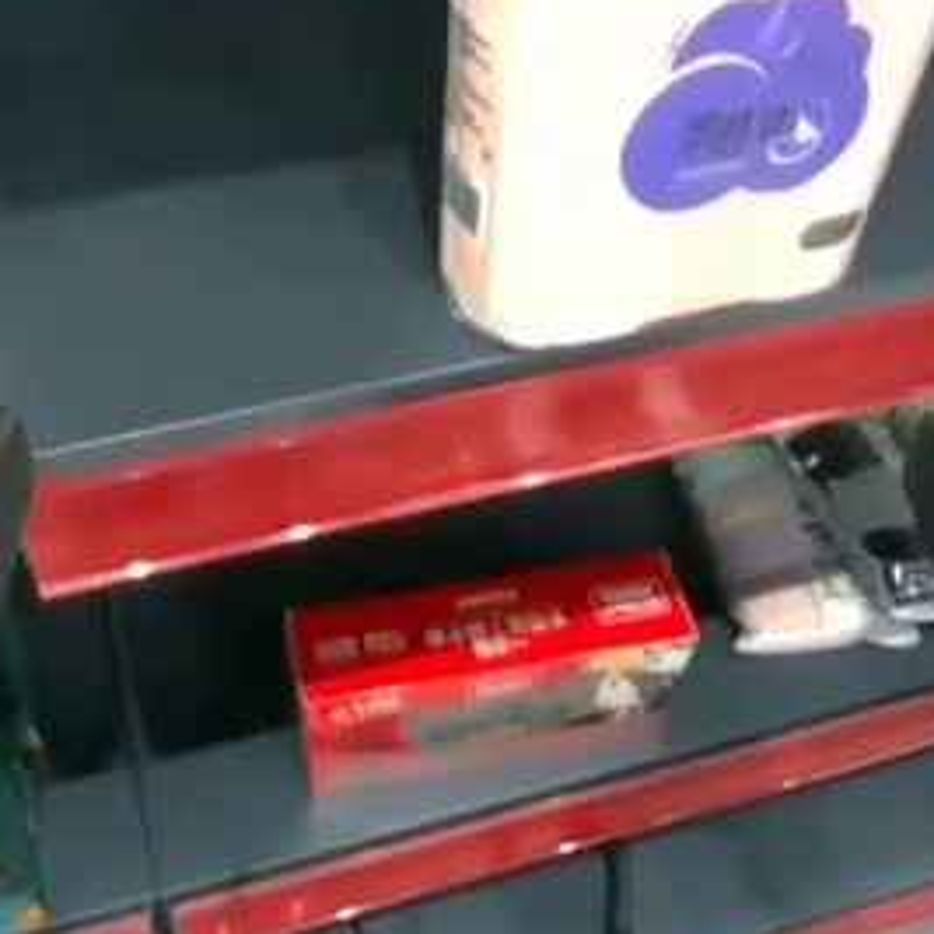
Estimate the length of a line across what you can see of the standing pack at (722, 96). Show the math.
Actual size ~ 15.1 cm
Endpoints: (449, 96), (911, 96)
Size in pixels = 911 - 449 = 462 px
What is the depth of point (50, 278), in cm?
42.4
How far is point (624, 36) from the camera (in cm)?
31.9
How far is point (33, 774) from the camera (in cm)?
71.9
